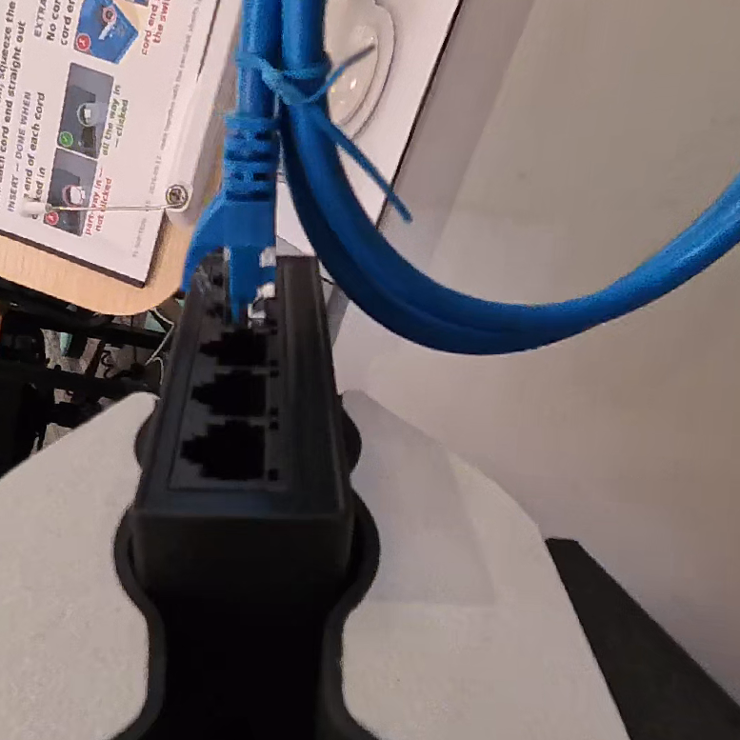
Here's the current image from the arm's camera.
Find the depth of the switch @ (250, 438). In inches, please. 3.7 in
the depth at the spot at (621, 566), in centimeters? 30.1 cm
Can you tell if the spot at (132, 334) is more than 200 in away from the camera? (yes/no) no
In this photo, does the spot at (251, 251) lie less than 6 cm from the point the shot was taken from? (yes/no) no
